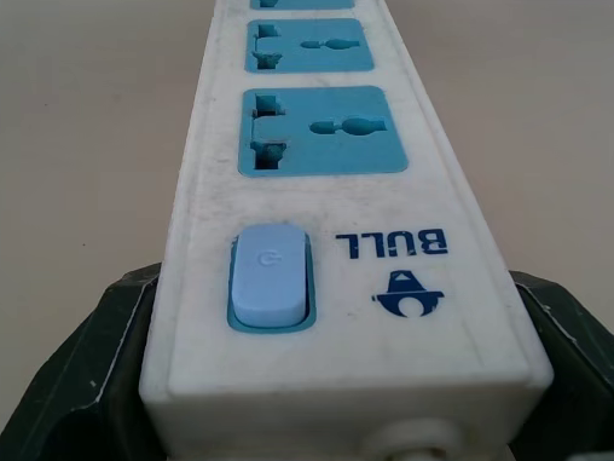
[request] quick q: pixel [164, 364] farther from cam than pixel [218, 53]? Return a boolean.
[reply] false
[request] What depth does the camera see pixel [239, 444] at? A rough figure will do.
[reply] Roughly 67 mm.
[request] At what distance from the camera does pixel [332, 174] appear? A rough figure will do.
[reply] It's about 88 mm away.
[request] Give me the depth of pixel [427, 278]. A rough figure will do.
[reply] Approximately 71 mm.
